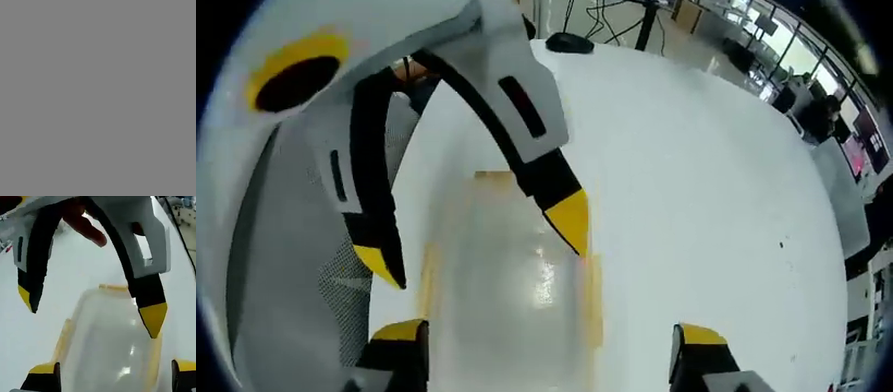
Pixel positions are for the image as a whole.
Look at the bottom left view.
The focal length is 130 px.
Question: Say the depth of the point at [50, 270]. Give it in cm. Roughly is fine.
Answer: 37 cm

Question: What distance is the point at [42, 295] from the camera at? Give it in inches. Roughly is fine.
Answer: 12 in

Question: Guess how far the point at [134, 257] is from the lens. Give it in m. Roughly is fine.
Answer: 0.07 m

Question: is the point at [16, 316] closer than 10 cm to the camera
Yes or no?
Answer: no

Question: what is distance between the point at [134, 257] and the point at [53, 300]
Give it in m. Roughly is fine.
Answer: 0.25 m

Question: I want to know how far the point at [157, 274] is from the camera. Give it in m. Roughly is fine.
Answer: 0.07 m

